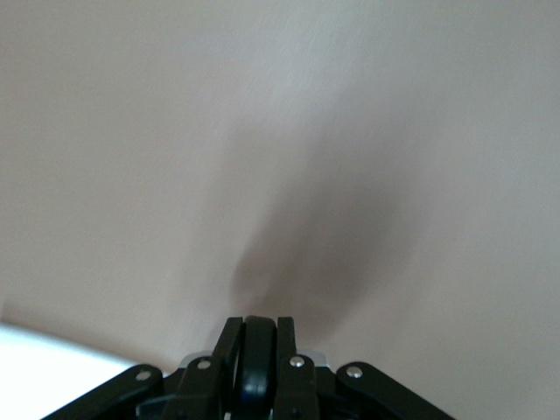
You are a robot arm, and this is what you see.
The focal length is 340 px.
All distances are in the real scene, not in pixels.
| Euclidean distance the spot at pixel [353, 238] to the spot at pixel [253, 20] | 0.15 m |
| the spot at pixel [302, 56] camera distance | 0.21 m |
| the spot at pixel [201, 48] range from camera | 0.21 m |
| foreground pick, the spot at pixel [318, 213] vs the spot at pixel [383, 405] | the spot at pixel [383, 405] |
